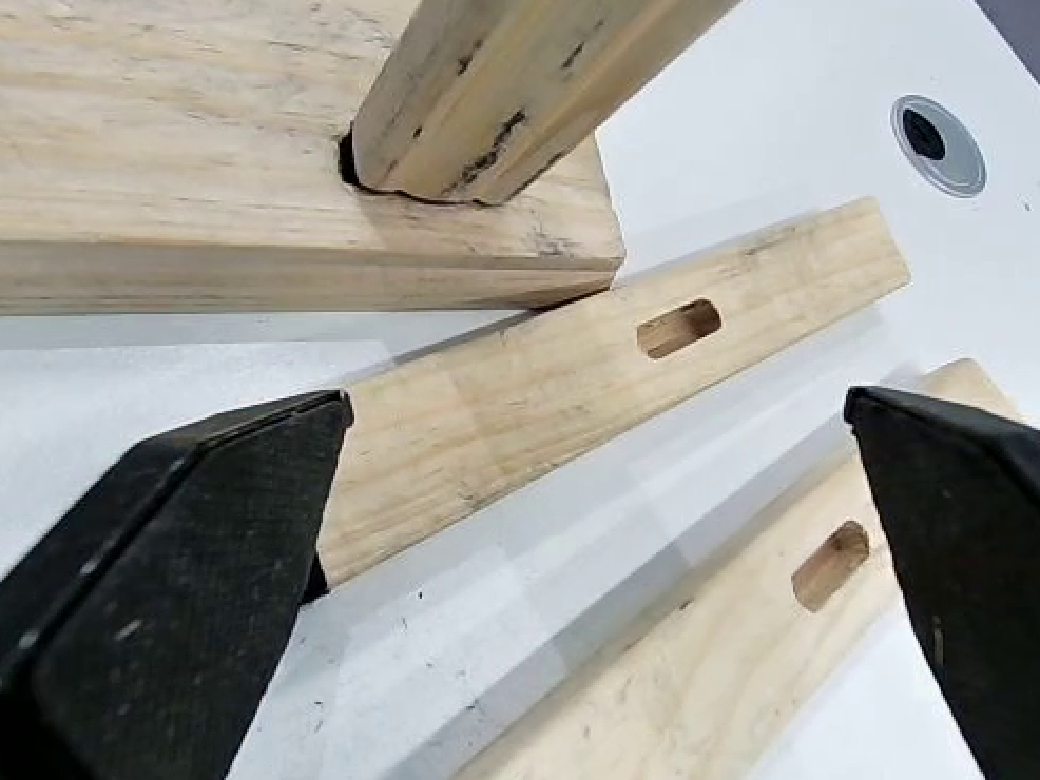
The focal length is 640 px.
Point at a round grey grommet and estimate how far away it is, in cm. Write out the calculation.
Pixel: (935, 140)
Endpoints: (904, 99), (976, 195)
Span in the image = √((976 - 904)² + (195 - 99)²) = 120 px
True span ≈ 5.8 cm
Depth = focal length · true span / span in the image = 640 · 5.8 / 120 = 30.9 cm
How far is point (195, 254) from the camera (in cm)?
12.8
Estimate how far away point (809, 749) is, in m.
0.165
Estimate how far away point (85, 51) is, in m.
0.128
